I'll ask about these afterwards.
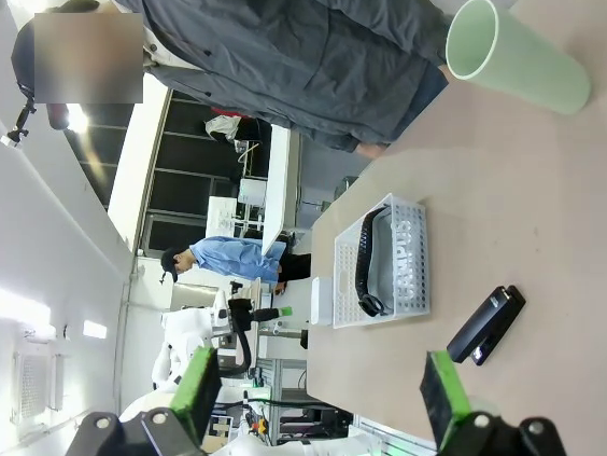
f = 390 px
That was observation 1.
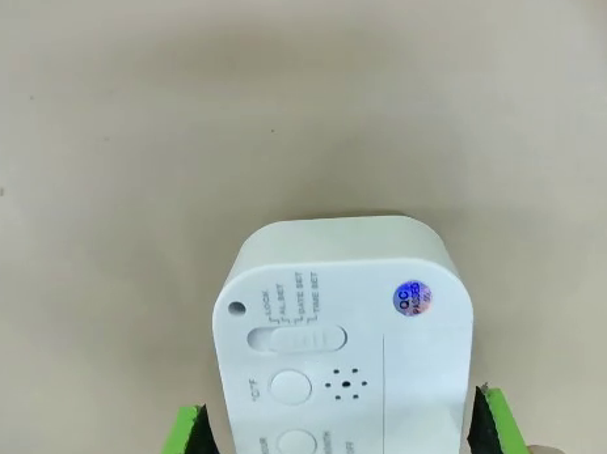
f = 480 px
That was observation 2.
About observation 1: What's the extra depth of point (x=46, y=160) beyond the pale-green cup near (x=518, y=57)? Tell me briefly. Point (x=46, y=160) sits 2484 mm further back.
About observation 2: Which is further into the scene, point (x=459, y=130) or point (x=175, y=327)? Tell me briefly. Point (x=175, y=327) is more distant.
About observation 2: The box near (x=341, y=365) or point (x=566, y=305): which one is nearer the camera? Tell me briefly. Pretty sure it's the box near (x=341, y=365).
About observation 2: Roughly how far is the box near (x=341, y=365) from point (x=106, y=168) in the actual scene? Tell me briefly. That's roughly 107 mm.
